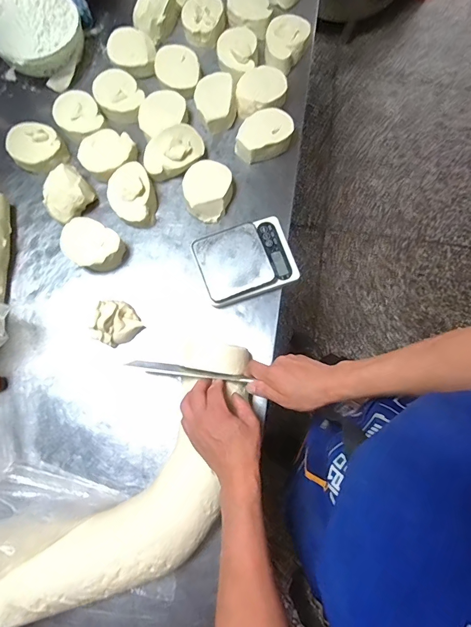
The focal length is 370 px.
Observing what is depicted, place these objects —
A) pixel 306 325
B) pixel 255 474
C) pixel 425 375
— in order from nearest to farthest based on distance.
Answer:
pixel 425 375, pixel 255 474, pixel 306 325

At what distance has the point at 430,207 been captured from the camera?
1.700m

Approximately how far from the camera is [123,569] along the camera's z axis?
0.519 meters

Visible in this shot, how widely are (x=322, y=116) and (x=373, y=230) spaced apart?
66.2 cm

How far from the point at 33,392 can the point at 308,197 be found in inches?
56.27

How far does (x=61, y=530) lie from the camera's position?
22.05 inches

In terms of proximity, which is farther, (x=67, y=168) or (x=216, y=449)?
(x=67, y=168)

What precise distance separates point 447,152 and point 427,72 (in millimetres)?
479

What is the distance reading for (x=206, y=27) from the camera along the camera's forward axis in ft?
2.697

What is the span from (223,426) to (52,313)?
430 millimetres

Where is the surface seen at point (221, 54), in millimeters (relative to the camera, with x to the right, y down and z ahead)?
(-30, -561, 799)

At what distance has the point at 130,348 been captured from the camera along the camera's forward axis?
69.2 cm

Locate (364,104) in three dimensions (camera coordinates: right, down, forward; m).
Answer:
(0.658, -1.064, 1.878)

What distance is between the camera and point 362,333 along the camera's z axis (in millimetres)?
1530

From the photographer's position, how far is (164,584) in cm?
57.8

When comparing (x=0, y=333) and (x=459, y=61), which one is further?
(x=459, y=61)

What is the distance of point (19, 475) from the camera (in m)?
0.601

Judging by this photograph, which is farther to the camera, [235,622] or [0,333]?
[0,333]

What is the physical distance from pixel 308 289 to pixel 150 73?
1004 millimetres

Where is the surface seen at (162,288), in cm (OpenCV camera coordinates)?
(-14.2, -4.8, 72.1)

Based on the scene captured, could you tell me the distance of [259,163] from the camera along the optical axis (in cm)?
75.9

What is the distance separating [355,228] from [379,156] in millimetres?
438

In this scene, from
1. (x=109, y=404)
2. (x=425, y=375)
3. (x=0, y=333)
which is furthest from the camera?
(x=109, y=404)
